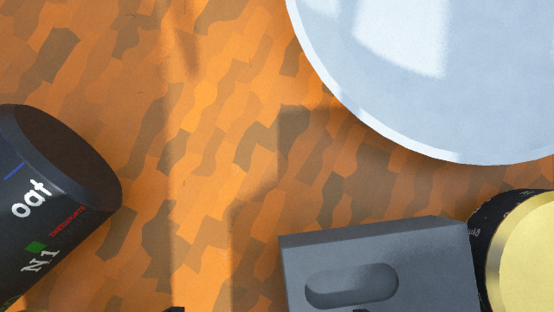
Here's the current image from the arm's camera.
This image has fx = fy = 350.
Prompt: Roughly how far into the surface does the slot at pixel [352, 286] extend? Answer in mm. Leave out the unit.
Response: 3

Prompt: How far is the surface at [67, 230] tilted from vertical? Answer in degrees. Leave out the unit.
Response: 28

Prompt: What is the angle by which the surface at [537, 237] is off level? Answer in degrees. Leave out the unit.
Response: 0

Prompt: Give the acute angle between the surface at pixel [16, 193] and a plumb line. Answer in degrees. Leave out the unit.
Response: 70

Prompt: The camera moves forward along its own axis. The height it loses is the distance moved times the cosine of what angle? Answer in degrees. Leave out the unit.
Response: 5

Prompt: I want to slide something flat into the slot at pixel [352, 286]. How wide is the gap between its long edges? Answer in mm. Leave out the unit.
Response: 17

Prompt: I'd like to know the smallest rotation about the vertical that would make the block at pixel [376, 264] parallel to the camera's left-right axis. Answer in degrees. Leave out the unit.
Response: 7

